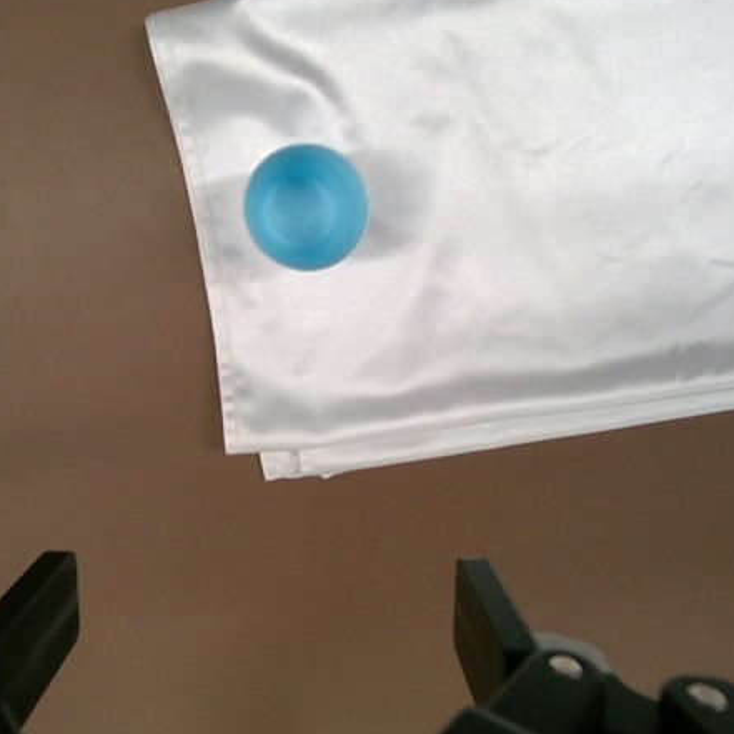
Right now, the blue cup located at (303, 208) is ten inches from the gripper tips.
